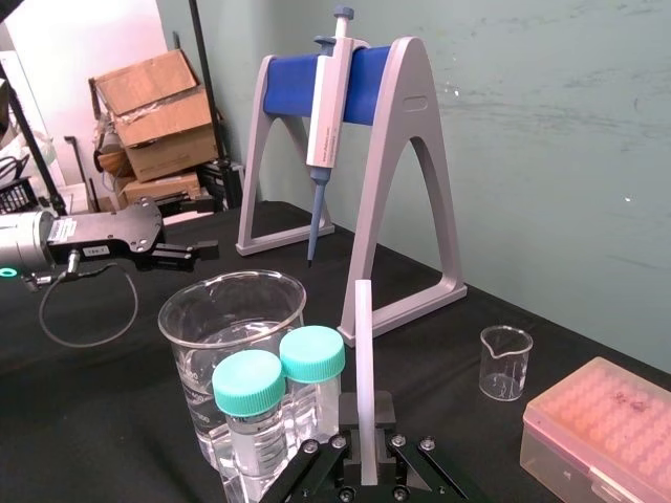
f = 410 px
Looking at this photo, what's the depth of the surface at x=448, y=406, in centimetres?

33.2

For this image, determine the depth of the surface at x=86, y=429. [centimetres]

33.4

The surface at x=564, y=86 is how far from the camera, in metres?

0.589

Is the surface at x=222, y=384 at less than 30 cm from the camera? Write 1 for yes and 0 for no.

1

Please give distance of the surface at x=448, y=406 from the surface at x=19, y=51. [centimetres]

269.3

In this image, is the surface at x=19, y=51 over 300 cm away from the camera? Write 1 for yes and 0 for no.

0

